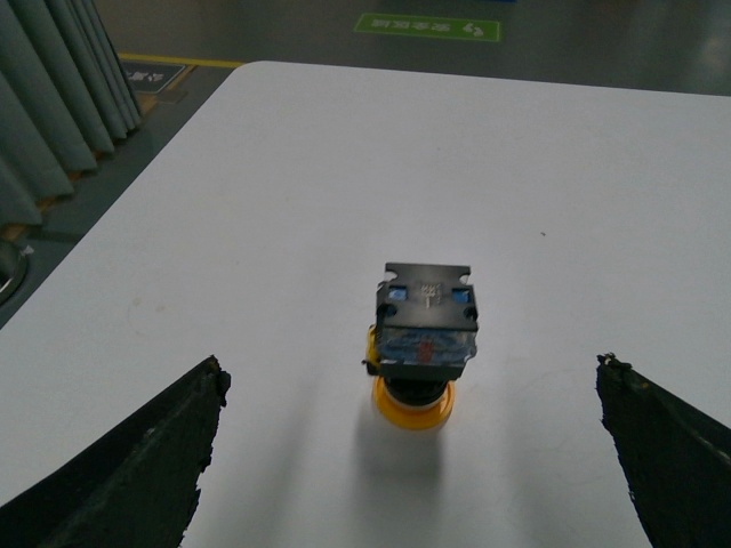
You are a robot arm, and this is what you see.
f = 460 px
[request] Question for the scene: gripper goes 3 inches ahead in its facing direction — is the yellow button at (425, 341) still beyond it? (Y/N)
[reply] N.
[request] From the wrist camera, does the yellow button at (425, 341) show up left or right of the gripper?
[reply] Right.
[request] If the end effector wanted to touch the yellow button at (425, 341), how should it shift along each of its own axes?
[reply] 0.4 inches right, 1.2 inches down and 1.9 inches forward.
